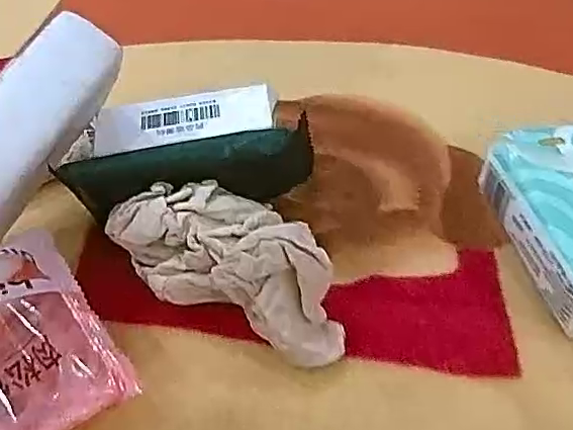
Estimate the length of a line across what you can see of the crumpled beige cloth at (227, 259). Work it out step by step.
Actual size ≈ 7.5 cm
Edge pixels: (119, 207), (323, 305)
Apparent size = √((323 - 119)² + (305 - 207)²) = 226 px
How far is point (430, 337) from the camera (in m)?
0.196
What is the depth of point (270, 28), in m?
0.320
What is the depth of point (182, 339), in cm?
20.9
